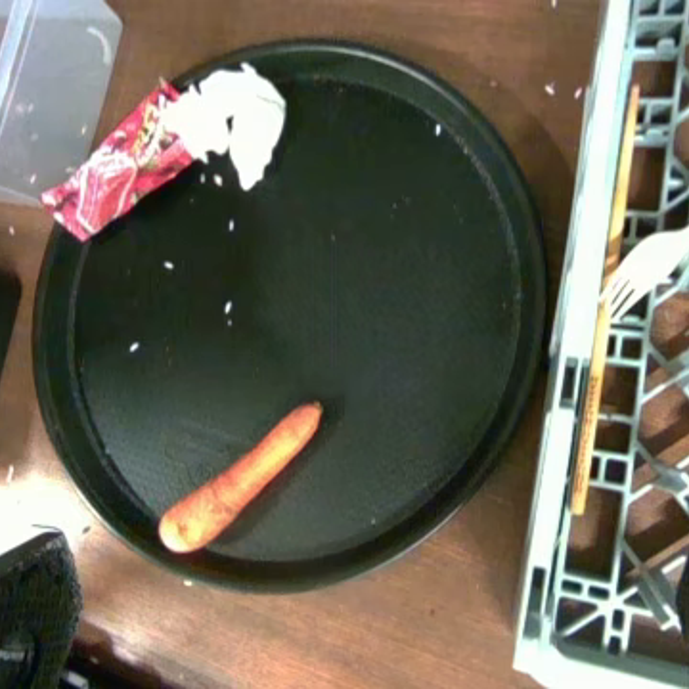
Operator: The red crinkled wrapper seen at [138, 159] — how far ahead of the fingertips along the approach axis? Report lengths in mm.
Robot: Around 378 millimeters.
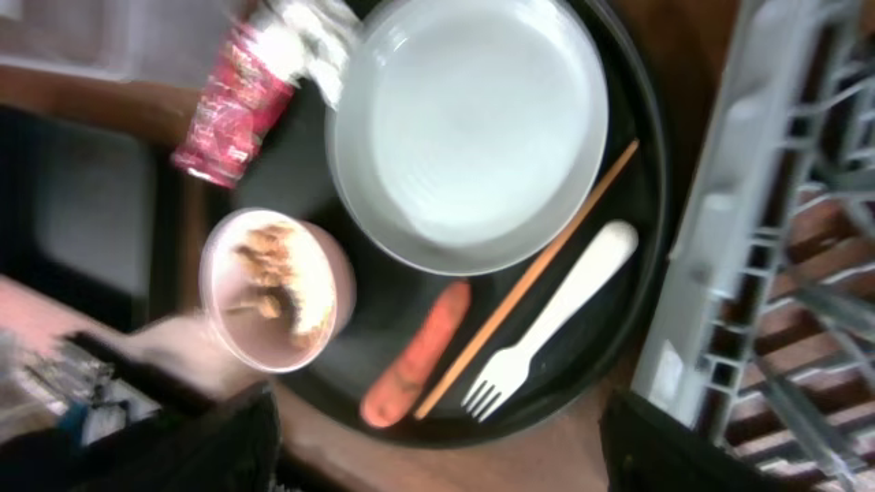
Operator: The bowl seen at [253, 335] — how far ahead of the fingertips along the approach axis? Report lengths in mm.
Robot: Around 215 millimeters.
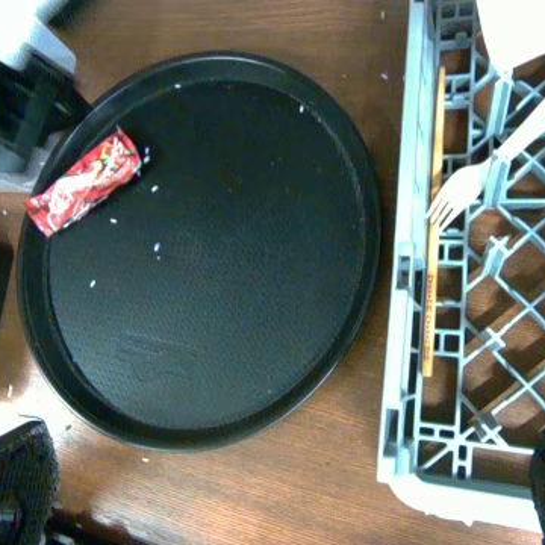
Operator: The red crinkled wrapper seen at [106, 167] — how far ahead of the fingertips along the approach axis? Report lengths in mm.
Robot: Around 400 millimeters.
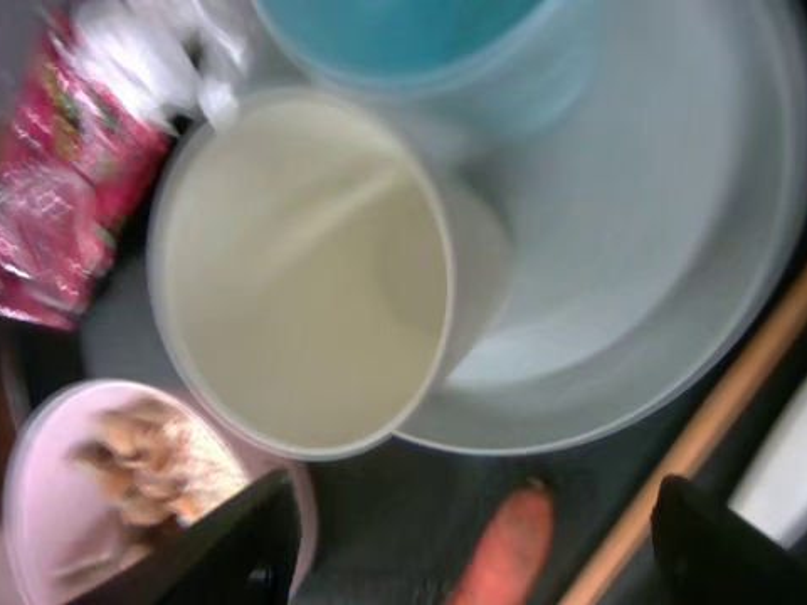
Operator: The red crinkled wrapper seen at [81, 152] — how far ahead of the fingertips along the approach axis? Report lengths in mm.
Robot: Around 151 millimeters.
